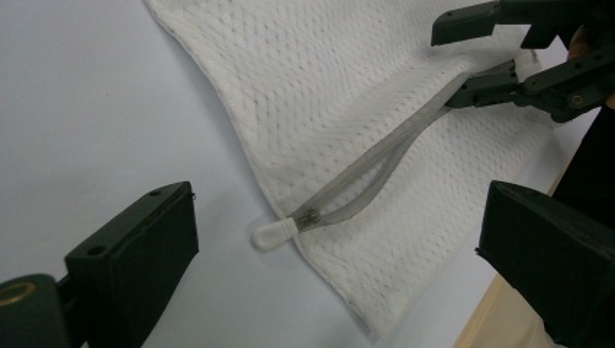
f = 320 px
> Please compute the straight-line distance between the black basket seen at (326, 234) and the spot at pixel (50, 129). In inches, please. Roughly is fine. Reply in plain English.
The camera can't see the black basket from here.
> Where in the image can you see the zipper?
(376, 163)
